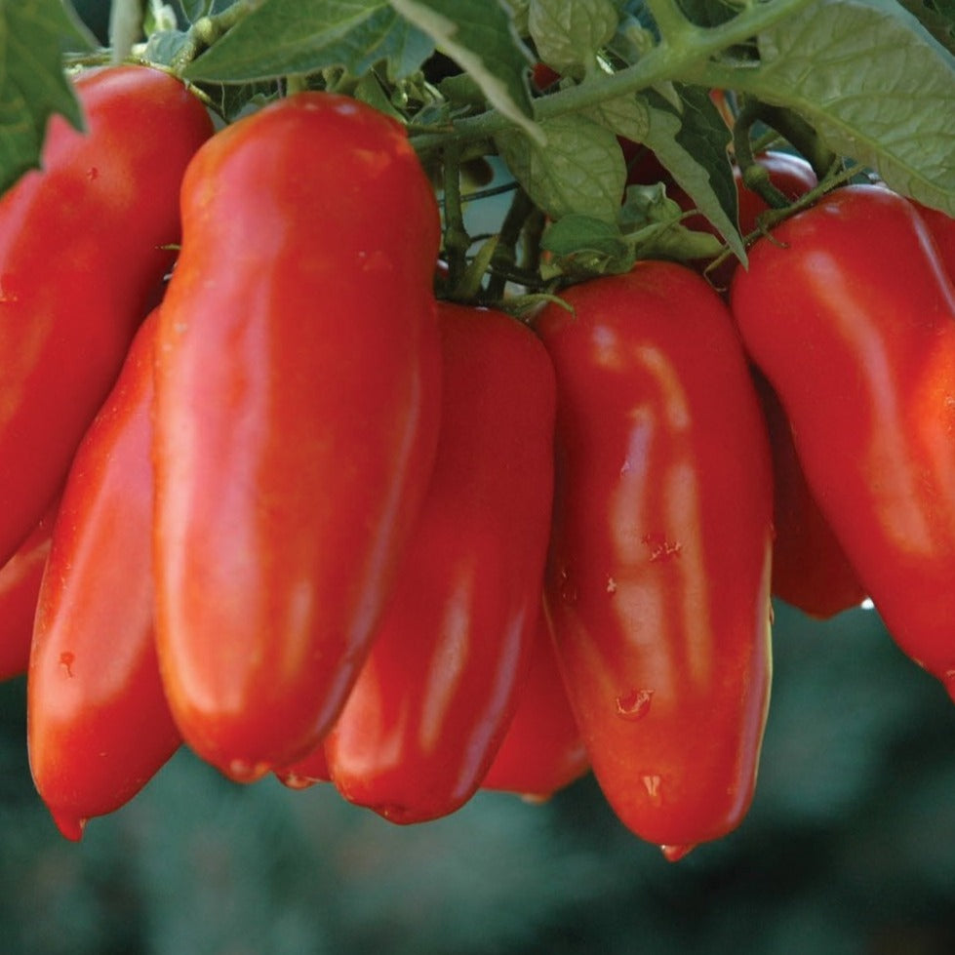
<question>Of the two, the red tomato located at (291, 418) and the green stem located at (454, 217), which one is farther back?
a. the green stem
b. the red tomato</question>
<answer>a</answer>
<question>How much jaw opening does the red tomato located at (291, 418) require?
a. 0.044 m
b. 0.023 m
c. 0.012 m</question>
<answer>a</answer>
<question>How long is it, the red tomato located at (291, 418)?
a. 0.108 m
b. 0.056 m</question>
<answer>a</answer>
